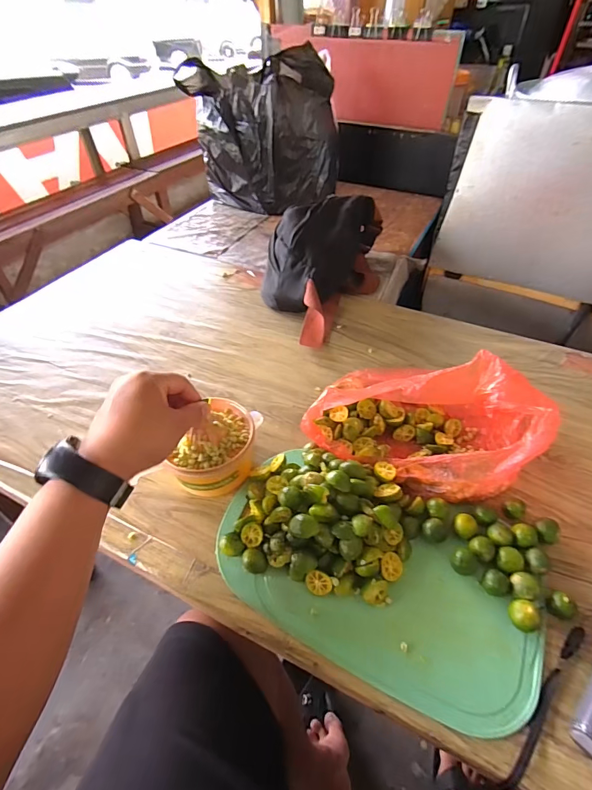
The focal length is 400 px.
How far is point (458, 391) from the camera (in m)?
0.420
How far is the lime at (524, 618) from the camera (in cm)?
36.6
